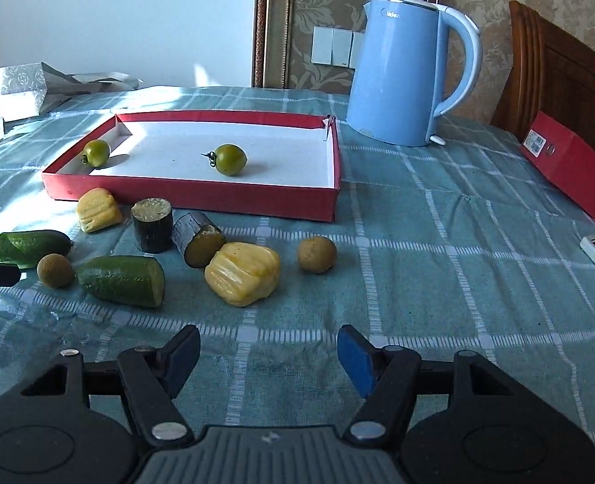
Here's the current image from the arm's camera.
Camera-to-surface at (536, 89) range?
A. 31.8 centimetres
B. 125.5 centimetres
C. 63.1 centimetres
C
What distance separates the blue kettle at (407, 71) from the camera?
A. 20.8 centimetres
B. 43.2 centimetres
B
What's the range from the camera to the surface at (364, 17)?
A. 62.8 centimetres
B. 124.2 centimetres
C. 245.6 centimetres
A
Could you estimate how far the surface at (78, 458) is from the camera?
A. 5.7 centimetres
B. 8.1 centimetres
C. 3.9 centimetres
C
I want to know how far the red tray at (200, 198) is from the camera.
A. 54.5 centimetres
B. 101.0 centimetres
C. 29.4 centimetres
C
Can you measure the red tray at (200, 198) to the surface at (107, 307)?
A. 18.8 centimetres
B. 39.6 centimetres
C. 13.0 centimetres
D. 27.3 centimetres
C
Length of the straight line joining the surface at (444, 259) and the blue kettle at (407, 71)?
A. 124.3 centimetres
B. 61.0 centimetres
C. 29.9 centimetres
C
